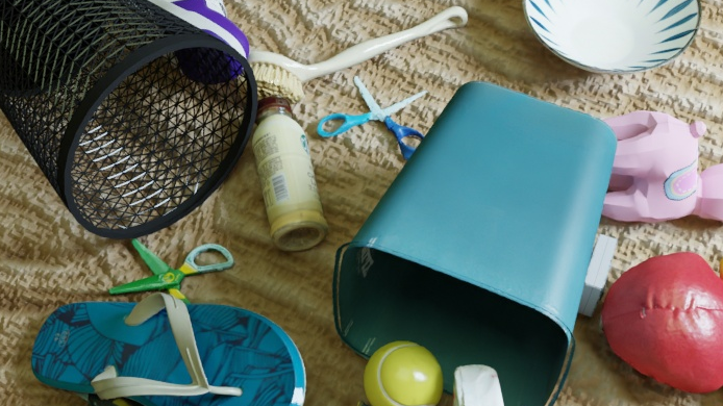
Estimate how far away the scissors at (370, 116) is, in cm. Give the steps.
Edges: (317, 123), (415, 149)
Physical span parallel to the image plane ≈ 10.6 cm
Span in pixels = √((415 - 317)² + (149 - 123)²) = 101 px
Focal length ≈ 960 px
Distance from the camera = focal length · physical span / span in pixels = 960 · 10.6 / 101 = 100.8 cm
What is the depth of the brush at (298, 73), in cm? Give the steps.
Edges: (251, 68), (467, 20)
Physical span parallel to the image plane ≈ 24.0 cm
Span in pixels = √((467 - 251)² + (68 - 20)²) = 221 px
Distance from the camera = focal length · physical span / span in pixels = 960 · 24.0 / 221 = 104.3 cm
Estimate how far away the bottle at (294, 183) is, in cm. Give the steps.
Edges: (267, 97), (304, 250)
Physical span parallel to the image plane ≈ 15.8 cm
Span in pixels = √((304 - 267)² + (250 - 97)²) = 157 px
Distance from the camera = focal length · physical span / span in pixels = 960 · 15.8 / 157 = 96.6 cm
